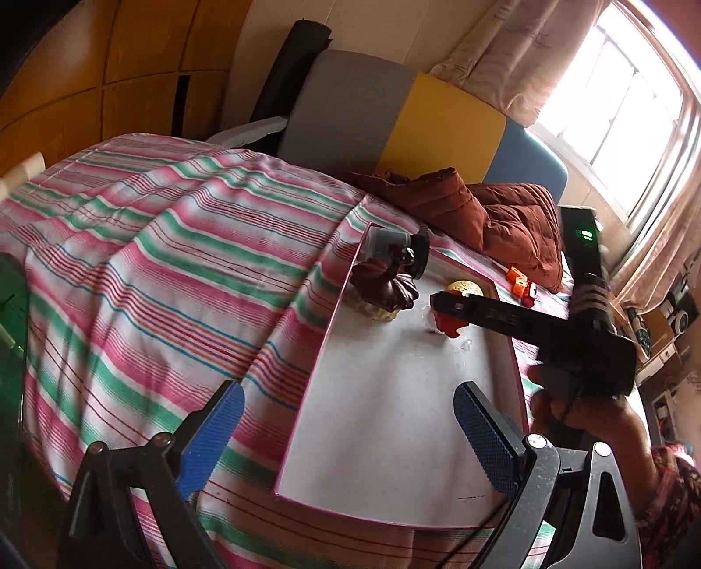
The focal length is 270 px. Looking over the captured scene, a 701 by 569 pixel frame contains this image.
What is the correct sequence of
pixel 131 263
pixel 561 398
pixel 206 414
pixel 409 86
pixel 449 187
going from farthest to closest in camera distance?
1. pixel 409 86
2. pixel 449 187
3. pixel 131 263
4. pixel 561 398
5. pixel 206 414

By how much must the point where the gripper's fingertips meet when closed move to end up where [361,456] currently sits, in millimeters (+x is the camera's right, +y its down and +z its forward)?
(9, 66, 29)

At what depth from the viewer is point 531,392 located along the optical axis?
259 mm

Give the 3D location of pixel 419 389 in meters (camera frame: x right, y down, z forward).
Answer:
(0.060, 0.069, 0.211)

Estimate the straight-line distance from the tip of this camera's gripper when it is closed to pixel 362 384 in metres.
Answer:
0.07

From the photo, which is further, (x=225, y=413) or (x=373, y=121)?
(x=373, y=121)

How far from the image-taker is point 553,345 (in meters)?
0.11

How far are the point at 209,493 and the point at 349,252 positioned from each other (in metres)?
0.27

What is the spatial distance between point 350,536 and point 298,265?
0.24 meters

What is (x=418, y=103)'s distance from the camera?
725 millimetres

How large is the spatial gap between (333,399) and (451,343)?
0.14 meters

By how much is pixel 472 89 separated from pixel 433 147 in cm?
33.6

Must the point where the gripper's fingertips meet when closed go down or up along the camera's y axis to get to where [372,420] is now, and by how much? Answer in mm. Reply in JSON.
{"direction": "down", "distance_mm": 48}

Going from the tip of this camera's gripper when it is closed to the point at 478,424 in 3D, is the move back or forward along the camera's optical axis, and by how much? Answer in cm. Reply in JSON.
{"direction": "back", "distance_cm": 4.5}

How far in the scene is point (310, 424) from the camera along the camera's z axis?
16.5 cm

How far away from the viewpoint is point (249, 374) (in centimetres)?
16.4

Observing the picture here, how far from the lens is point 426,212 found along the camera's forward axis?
424 millimetres

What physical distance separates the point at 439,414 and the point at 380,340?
82 millimetres

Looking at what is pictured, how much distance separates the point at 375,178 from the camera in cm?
44.9

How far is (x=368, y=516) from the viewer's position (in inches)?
5.16

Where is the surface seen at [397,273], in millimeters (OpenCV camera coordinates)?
(43, -28, 233)

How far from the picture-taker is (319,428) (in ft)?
0.54

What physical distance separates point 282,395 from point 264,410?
17 mm

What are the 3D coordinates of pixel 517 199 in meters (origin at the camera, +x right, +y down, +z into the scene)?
(0.462, -0.289, 0.584)

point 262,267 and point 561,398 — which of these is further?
point 262,267

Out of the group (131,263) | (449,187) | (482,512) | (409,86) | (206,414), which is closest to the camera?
(206,414)

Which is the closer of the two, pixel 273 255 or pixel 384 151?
pixel 273 255
